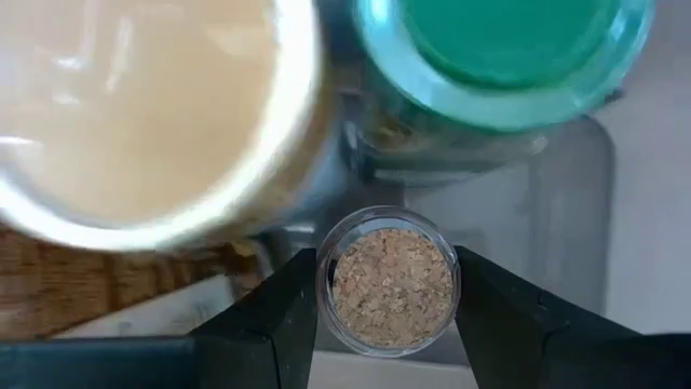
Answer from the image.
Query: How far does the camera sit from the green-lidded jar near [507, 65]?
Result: Estimated at 4.9 centimeters.
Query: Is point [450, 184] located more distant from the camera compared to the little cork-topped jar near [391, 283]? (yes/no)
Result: yes
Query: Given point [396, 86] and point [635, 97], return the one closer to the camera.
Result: Point [396, 86] is nearer the lens.
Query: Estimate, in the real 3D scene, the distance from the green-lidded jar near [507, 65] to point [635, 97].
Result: I'd say 15.5 centimeters.
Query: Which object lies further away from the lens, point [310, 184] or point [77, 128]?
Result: The farther one is point [310, 184].
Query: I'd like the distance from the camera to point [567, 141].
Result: 15.8 centimeters, roughly.
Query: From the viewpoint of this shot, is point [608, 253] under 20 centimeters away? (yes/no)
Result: yes
